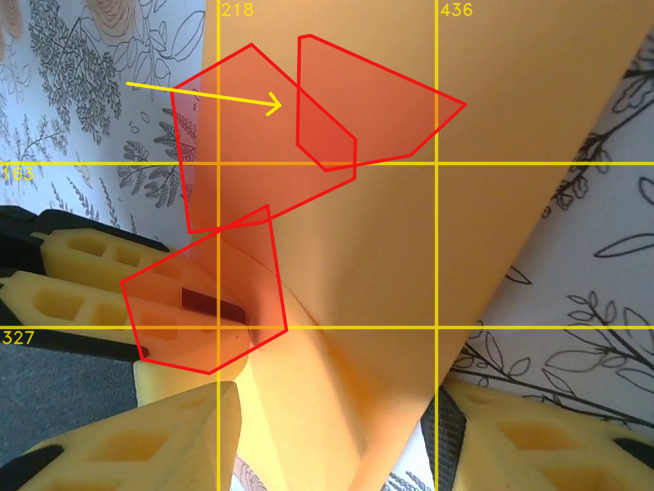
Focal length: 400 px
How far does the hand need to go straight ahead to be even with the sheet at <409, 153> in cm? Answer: Approximately 0.8 cm.
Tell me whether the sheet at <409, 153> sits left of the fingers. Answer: No.
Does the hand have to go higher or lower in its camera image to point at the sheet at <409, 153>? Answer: Up.
